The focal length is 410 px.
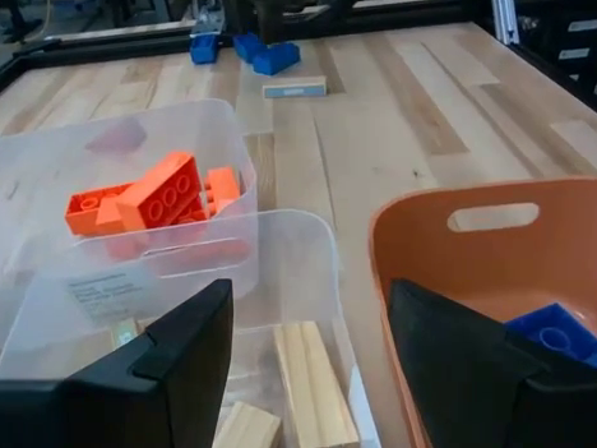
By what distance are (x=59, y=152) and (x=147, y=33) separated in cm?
46.4

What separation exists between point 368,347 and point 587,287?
0.409 feet

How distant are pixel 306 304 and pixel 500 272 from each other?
113 millimetres

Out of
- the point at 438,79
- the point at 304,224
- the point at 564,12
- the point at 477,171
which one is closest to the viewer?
the point at 304,224

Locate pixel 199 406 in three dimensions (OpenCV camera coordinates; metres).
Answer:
(-0.018, 0.033, 0.074)

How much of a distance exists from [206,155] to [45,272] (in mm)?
176

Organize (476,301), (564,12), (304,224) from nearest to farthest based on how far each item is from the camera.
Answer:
(304,224) < (476,301) < (564,12)

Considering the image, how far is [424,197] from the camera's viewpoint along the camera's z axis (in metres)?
0.211

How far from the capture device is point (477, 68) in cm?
52.4

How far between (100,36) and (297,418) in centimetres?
75.6

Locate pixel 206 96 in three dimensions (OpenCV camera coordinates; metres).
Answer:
(-0.118, -0.161, 0.517)

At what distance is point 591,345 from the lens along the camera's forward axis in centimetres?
19.5

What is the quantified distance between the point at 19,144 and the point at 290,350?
258mm

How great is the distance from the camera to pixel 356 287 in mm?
269

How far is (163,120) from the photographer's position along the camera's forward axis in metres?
0.316

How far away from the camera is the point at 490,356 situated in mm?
67

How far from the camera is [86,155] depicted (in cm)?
32.8

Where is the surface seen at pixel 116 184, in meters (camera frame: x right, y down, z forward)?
(-0.161, -0.035, 0.355)

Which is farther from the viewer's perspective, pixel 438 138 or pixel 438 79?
pixel 438 79

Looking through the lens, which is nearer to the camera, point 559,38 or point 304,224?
point 304,224

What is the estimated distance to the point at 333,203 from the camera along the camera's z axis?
1.106 feet

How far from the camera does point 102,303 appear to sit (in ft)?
0.739

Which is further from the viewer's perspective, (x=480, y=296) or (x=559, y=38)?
(x=559, y=38)
